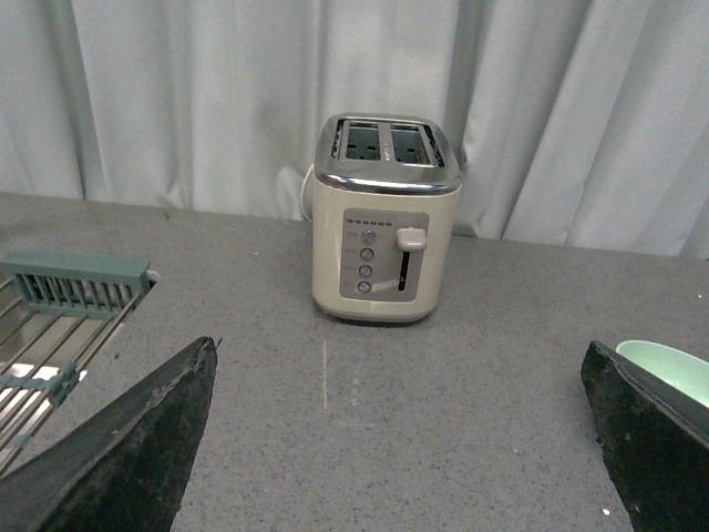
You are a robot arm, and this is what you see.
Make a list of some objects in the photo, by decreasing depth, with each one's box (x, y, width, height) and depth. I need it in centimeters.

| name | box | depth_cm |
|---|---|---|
| green dish rack | [0, 249, 152, 225] | 61.2 |
| white curtain | [0, 0, 709, 257] | 59.7 |
| light green bowl | [616, 340, 93, 68] | 43.0 |
| cream toaster | [312, 113, 149, 210] | 41.8 |

